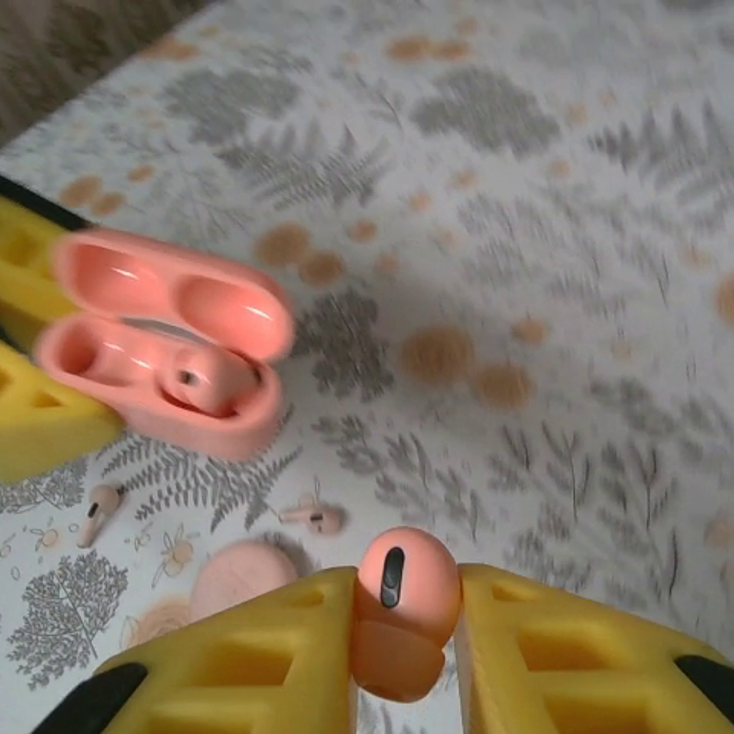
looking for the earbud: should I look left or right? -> left
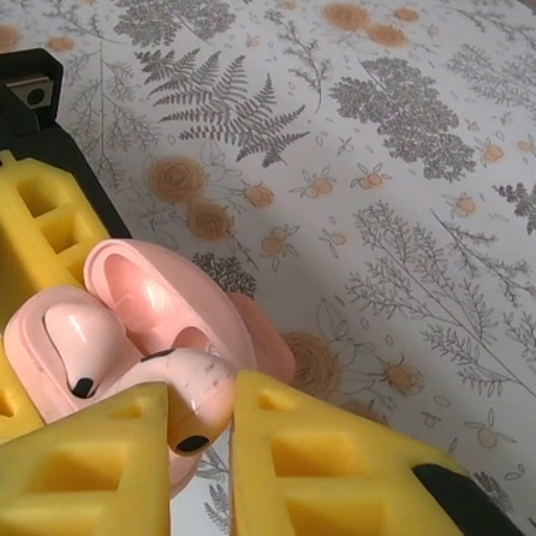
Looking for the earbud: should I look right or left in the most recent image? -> left
